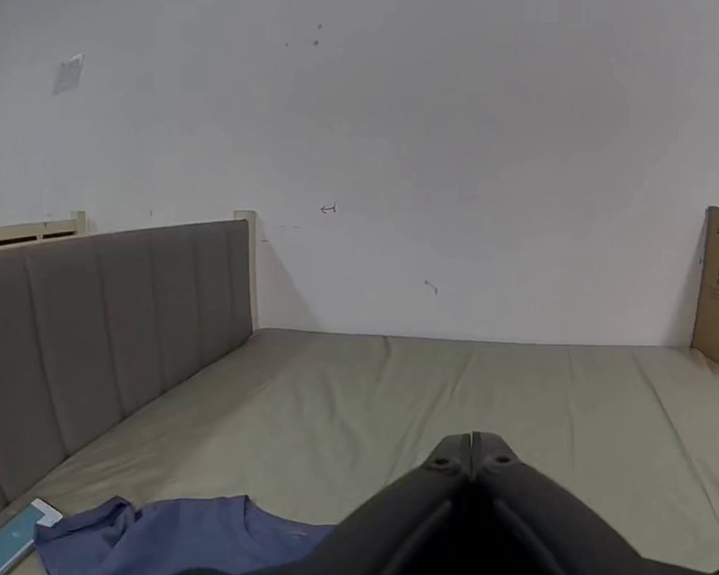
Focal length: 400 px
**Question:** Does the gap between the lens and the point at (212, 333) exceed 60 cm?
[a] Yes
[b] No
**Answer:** a

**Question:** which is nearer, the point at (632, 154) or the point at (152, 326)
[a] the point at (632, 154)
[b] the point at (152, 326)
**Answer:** b

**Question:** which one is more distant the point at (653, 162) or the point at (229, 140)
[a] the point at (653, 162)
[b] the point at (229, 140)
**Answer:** b

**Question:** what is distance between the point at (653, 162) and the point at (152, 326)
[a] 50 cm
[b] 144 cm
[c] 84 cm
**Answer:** b

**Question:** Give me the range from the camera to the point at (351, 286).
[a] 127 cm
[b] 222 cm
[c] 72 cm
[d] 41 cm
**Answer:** a

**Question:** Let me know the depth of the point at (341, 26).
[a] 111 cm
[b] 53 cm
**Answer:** a

